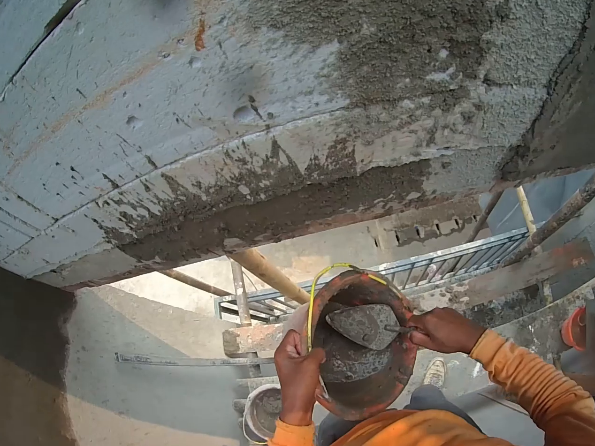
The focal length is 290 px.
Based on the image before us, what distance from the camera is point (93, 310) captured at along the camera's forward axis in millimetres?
808

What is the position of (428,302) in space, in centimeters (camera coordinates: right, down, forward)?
(73.4, 45.3, 147.5)

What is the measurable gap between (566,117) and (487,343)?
38.1 centimetres

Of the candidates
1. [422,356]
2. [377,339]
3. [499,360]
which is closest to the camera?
[499,360]

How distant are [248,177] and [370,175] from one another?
6.24 inches

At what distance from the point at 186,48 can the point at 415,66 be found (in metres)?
0.19

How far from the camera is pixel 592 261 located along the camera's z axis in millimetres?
1172

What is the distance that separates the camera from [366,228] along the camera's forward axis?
7.47 m

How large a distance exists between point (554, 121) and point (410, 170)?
0.740 ft

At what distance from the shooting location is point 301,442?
0.34 metres

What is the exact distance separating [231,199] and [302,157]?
0.12 metres

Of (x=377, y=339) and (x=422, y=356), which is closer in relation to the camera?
(x=377, y=339)

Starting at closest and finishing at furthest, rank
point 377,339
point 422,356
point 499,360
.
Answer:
1. point 499,360
2. point 377,339
3. point 422,356

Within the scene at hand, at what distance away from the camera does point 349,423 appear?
1.756 ft

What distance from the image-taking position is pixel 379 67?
216 mm

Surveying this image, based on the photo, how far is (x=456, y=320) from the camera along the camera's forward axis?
43.0 centimetres

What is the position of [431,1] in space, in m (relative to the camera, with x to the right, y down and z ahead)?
(0.090, -0.169, 0.152)

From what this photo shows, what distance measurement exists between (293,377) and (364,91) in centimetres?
38.4

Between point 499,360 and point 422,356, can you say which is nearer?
point 499,360

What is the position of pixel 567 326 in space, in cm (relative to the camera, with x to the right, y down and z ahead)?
(142.5, 56.8, 96.0)

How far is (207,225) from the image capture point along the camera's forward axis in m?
0.43

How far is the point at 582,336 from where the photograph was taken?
0.89 metres
